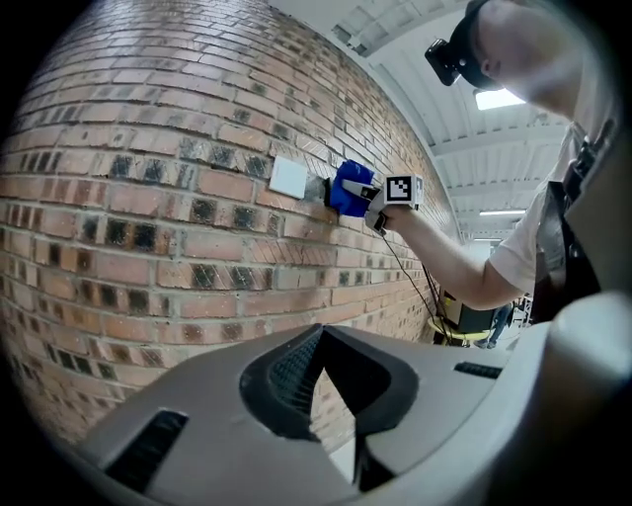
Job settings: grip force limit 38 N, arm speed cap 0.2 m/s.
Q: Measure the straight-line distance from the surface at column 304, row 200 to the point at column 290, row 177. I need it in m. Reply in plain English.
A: The 3D distance between the surface at column 304, row 200 and the point at column 290, row 177 comes to 0.066 meters.
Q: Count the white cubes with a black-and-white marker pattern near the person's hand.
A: There is one marker cube near the hand.
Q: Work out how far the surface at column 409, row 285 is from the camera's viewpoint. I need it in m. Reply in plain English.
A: The depth of the surface at column 409, row 285 is 0.831 meters.
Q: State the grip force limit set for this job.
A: 38 N
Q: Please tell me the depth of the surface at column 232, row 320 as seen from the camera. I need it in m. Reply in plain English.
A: The camera sees the surface at column 232, row 320 at a depth of 0.273 meters.
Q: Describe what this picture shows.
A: A person wearing a dark cap with a device on the front reaches toward a brick wall with a blue item and a white cube bearing a black-and-white marker at their hand, while a gripper's jaws fill the foreground.
